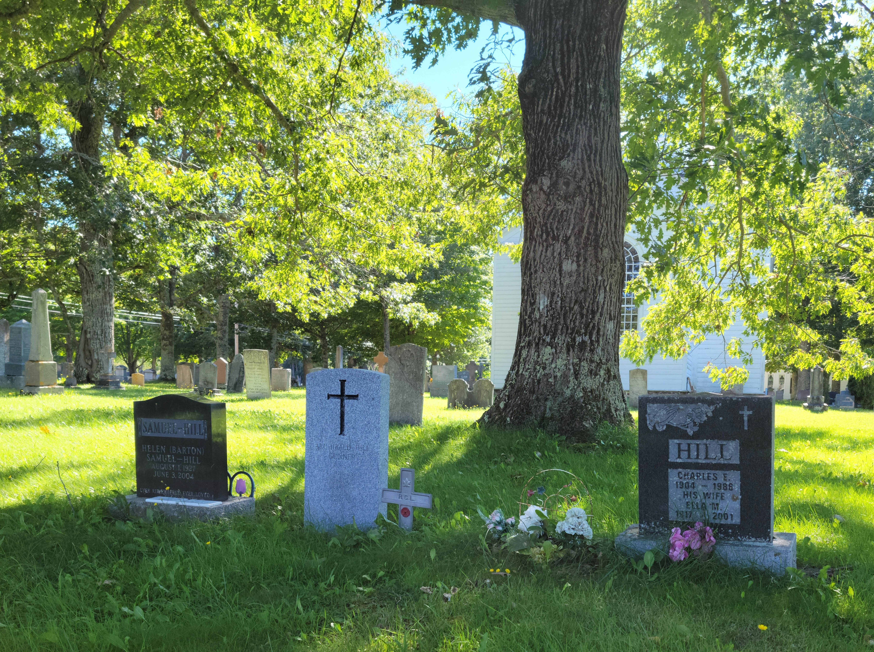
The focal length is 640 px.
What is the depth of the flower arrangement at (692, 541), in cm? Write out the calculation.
Edge pixels: (669, 541), (715, 541)
Physical span: about 26.3 cm
Apparent span = 715 - 669 = 46 px
Distance from the camera = focal length * physical span / apparent span = 640 * 26.3 / 46 = 365.9 cm
